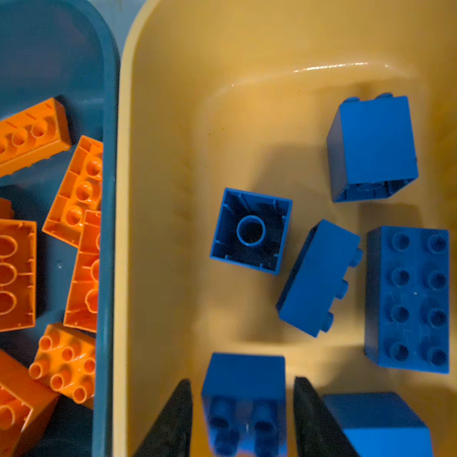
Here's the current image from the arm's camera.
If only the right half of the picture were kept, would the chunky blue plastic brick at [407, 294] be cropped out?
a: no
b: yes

a

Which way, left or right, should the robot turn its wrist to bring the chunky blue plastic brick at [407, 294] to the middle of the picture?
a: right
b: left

a

